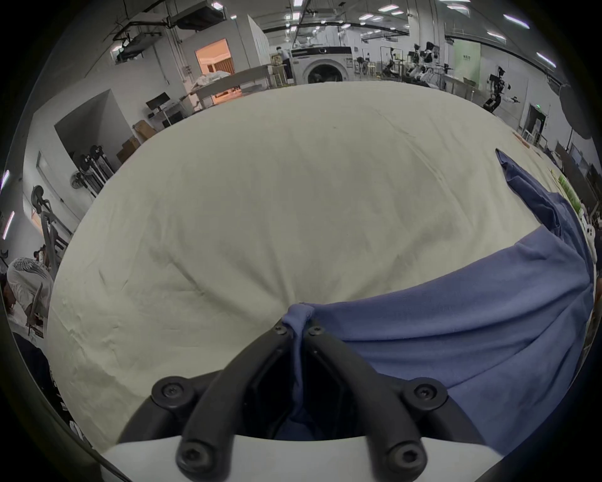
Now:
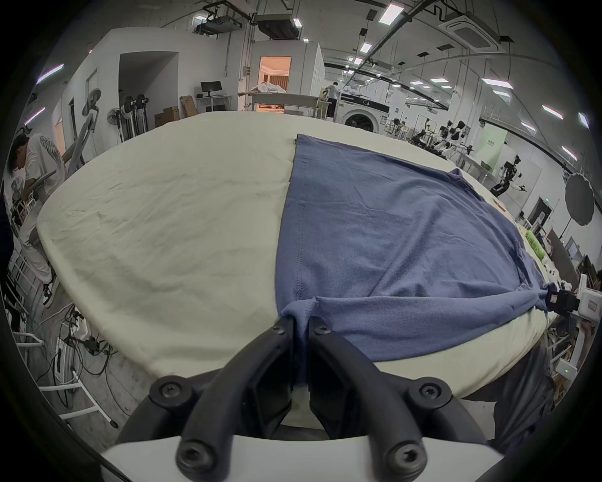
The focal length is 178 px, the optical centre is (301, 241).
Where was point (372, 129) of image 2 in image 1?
[340, 77]
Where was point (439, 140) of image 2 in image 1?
[411, 66]
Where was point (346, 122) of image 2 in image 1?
[309, 79]
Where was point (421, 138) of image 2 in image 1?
[392, 69]
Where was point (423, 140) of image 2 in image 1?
[394, 70]
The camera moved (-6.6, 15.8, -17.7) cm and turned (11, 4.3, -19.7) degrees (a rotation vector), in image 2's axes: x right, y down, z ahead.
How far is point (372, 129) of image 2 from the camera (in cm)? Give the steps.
Same point in image 1: (340, 77)
Lens distortion: too large to triangulate
Estimated depth ≈ 173.4 cm
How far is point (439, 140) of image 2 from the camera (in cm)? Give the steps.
Same point in image 1: (411, 66)
Lens distortion: too large to triangulate
Estimated depth ≈ 403.1 cm
